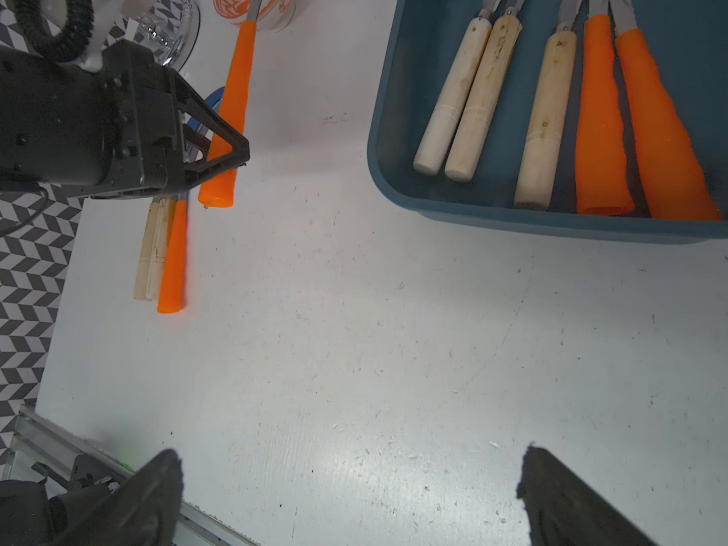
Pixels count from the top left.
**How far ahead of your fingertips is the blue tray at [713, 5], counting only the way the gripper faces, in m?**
Still 0.216 m.

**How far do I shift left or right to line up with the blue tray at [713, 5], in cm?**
For the blue tray at [713, 5]: 25.6 cm right.

